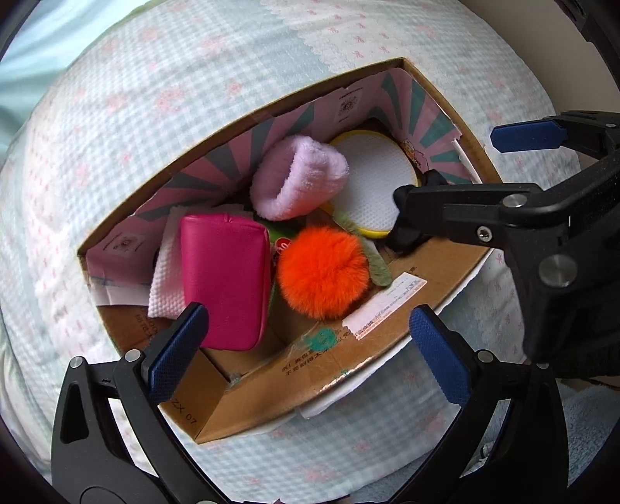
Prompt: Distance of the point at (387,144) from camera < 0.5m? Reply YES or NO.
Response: YES

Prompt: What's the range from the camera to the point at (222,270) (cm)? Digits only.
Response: 15.1

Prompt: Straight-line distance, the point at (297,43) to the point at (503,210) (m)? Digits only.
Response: 0.337

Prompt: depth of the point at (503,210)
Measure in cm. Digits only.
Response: 4.7

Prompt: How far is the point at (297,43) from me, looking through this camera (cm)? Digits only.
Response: 25.0

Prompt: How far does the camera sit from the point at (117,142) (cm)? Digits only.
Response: 22.3

